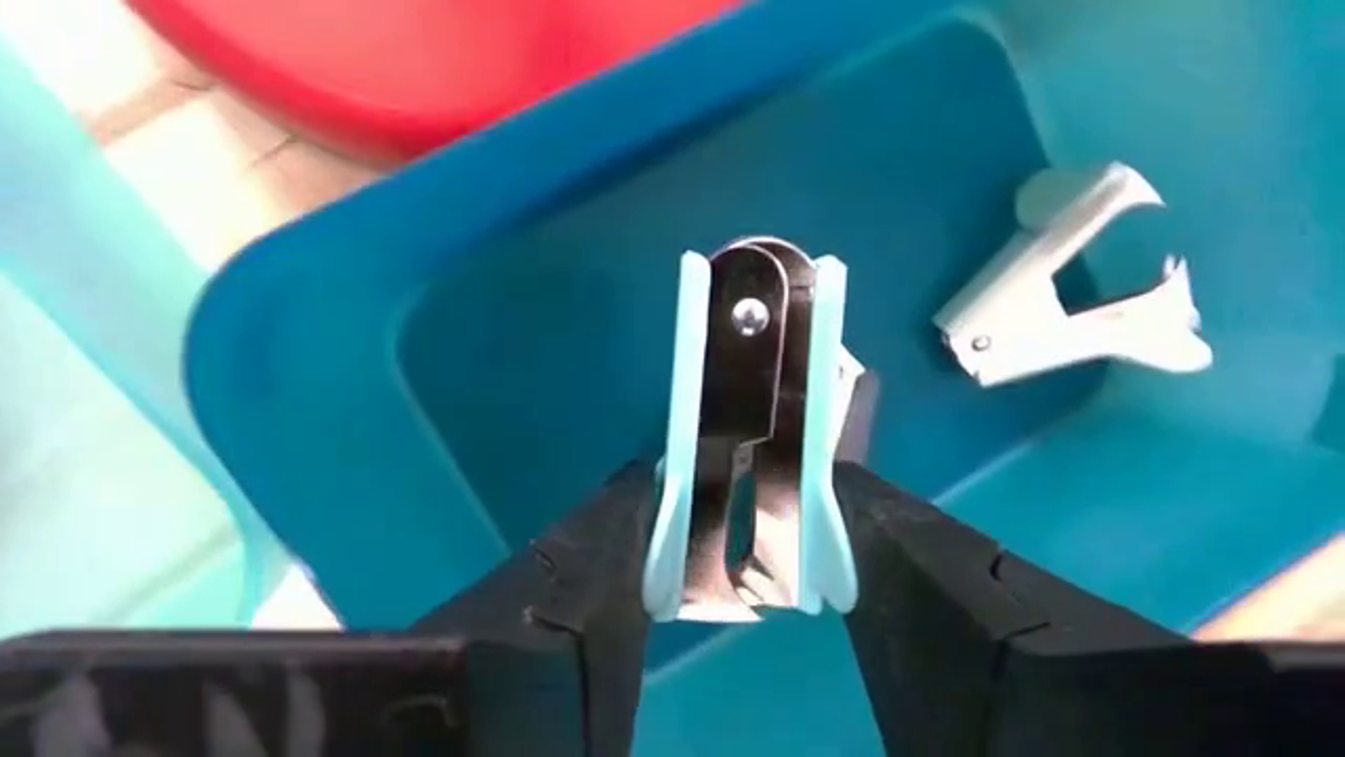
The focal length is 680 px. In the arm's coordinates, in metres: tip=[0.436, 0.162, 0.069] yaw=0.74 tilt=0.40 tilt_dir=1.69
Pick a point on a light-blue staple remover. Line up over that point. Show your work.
Light-blue staple remover: pixel (751, 430)
Spot straight below the gripper: (740, 503)
Error right in the picture ≈ -0.004 m
Error up in the picture ≈ 0.013 m
Picture right, in the arm's axes = (cos(yaw), sin(yaw)) = (cos(0.74), sin(0.74)) = (0.738, 0.674)
Picture up, in the arm's axes = (-sin(yaw), cos(yaw)) = (-0.674, 0.738)
Move = error right × picture right + error up × picture up = -0.004 × (0.738, 0.674) + 0.013 × (-0.674, 0.738) = (-0.012, 0.007) m
Target = tip + move = (0.436, 0.162) + (-0.012, 0.007) = (0.424, 0.169) m
Distance to move = √((-0.012)² + 0.007²) = 0.014 m
Lined up to begin with (within 0.02 m)? 0.014 < 0.02, so yes
